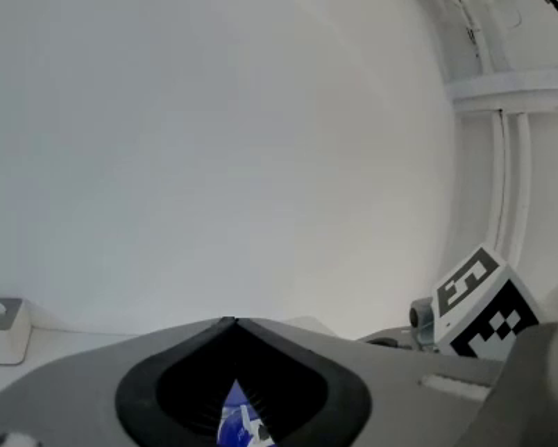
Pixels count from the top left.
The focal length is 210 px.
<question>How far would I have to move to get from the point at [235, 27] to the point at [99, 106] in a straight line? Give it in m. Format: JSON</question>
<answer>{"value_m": 0.343}</answer>
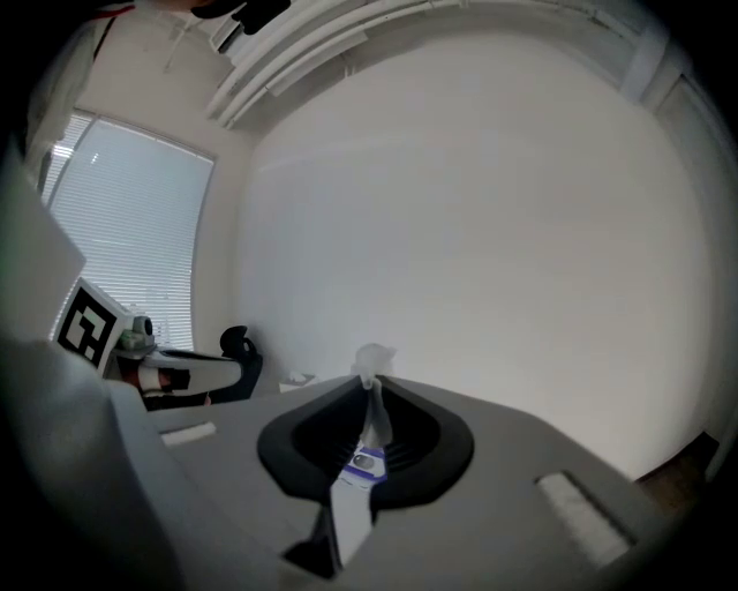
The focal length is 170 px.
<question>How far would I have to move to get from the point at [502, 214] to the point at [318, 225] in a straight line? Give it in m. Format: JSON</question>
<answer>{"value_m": 0.667}</answer>
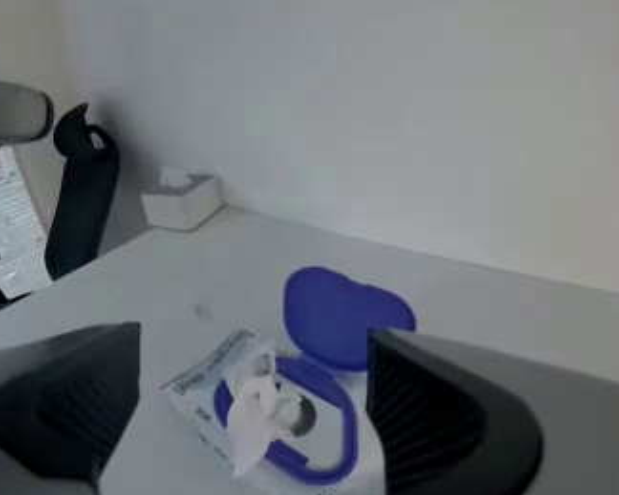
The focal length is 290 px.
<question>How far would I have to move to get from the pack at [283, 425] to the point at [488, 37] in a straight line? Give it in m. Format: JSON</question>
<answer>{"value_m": 0.377}</answer>
